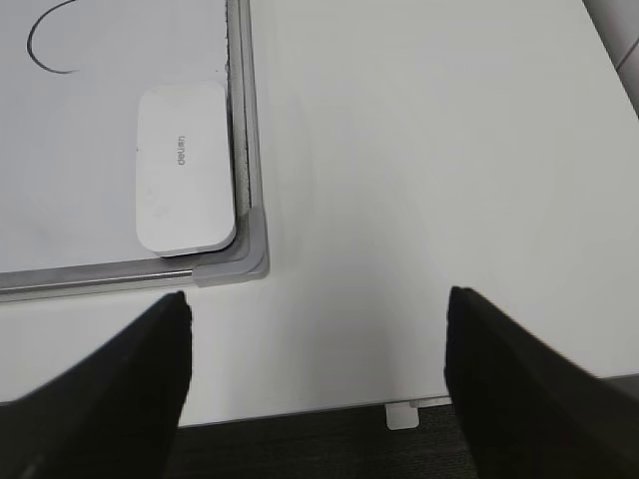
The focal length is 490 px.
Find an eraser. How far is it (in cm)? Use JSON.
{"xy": [184, 167], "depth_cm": 32.3}
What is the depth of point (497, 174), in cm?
36.0
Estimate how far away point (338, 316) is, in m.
0.31
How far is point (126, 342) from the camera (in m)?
0.09
